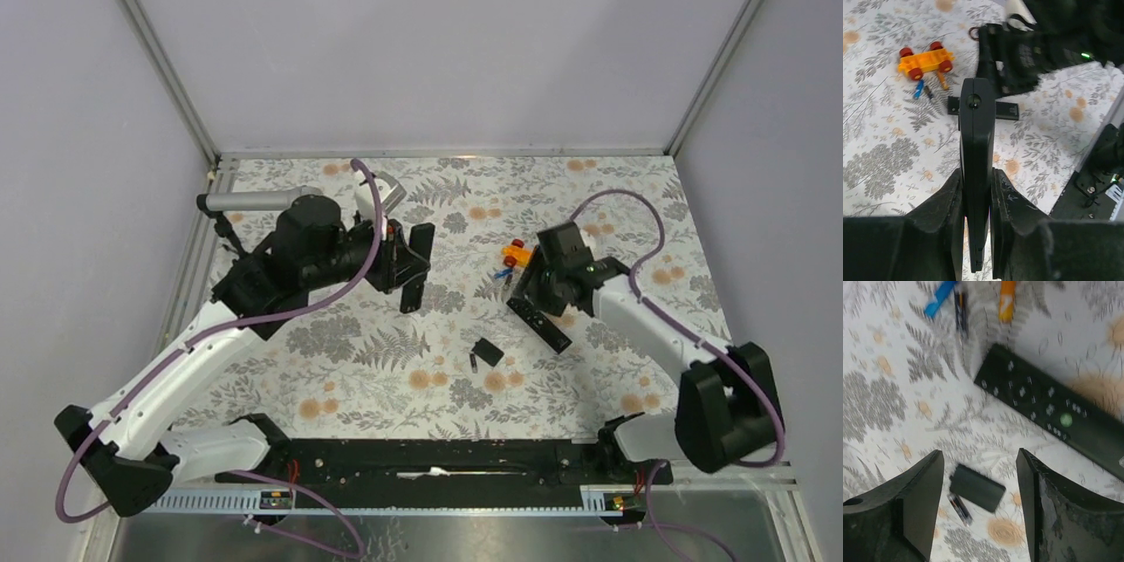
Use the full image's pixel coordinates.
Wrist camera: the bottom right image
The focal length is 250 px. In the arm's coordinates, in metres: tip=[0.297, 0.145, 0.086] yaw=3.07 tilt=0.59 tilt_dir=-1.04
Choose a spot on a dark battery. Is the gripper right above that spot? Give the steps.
Dark battery: at (961, 304)
Going straight down, the gripper lands at: (1014, 410)
Offset right in the image ≈ -0.044 m
Offset up in the image ≈ 0.085 m
Image right, in the arm's axes = (cos(yaw), sin(yaw)) = (cos(3.07), sin(3.07)) = (-0.997, 0.072)
Image up, in the arm's axes = (-sin(yaw), cos(yaw)) = (-0.072, -0.997)
Move = offset right · image right + offset up · image up = -0.044 · (-0.997, 0.072) + 0.085 · (-0.072, -0.997) = (0.038, -0.088) m
New position = tip + move = (0.297, 0.145) + (0.038, -0.088) = (0.335, 0.057) m
Length of the move = √(0.038² + (-0.088)²) = 0.096 m
Lined up (within 0.02 m)? 0.096 ≥ 0.02, so no
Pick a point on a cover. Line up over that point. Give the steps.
Cover: at (976, 487)
Going straight down, the gripper lands at: (1014, 410)
Offset right in the image ≈ -0.035 m
Offset up in the image ≈ -0.088 m
Image right, in the arm's axes = (cos(yaw), sin(yaw)) = (cos(3.07), sin(3.07)) = (-0.997, 0.072)
Image up, in the arm's axes = (-sin(yaw), cos(yaw)) = (-0.072, -0.997)
Move = offset right · image right + offset up · image up = -0.035 · (-0.997, 0.072) + (-0.088) · (-0.072, -0.997) = (0.041, 0.085) m
New position = tip + move = (0.297, 0.145) + (0.041, 0.085) = (0.338, 0.230) m
Length of the move = √(0.041² + 0.085²) = 0.094 m
Lined up before the move (within 0.02 m)? 0.094 ≥ 0.02, so no
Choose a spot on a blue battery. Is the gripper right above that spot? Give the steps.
Blue battery: at (939, 298)
Going straight down, the gripper lands at: (1014, 410)
Offset right in the image ≈ -0.061 m
Offset up in the image ≈ 0.090 m
Image right, in the arm's axes = (cos(yaw), sin(yaw)) = (cos(3.07), sin(3.07)) = (-0.997, 0.072)
Image up, in the arm's axes = (-sin(yaw), cos(yaw)) = (-0.072, -0.997)
Move = offset right · image right + offset up · image up = -0.061 · (-0.997, 0.072) + 0.090 · (-0.072, -0.997) = (0.054, -0.094) m
New position = tip + move = (0.297, 0.145) + (0.054, -0.094) = (0.351, 0.051) m
Length of the move = √(0.054² + (-0.094)²) = 0.108 m
Lined up (within 0.02 m)? 0.108 ≥ 0.02, so no
